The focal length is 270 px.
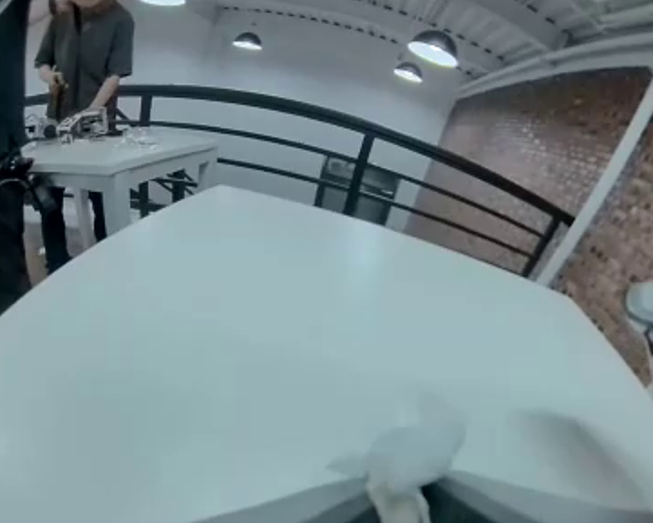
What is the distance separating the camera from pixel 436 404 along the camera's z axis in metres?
0.166

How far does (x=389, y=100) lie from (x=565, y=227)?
179.61 inches

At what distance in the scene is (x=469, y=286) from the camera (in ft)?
1.209

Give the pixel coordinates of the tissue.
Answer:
(413, 475)

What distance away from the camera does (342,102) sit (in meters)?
5.190

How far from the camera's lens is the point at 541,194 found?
1.999 m

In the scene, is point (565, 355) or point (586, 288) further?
point (586, 288)

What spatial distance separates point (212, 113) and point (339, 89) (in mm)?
2292

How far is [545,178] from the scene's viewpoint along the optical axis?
1.995 m

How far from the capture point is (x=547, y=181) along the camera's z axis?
195.3cm

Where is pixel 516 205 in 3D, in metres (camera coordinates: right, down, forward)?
(1.814, -0.663, 2.340)

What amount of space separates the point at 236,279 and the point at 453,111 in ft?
20.616

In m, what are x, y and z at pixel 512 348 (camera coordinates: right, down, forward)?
(0.207, 0.090, 0.247)

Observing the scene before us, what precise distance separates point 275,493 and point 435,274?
349 mm

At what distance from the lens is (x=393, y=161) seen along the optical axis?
5508mm

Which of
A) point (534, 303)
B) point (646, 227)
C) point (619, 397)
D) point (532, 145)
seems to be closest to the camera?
point (619, 397)

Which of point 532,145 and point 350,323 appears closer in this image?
point 350,323

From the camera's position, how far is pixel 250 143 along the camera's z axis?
195.86 inches
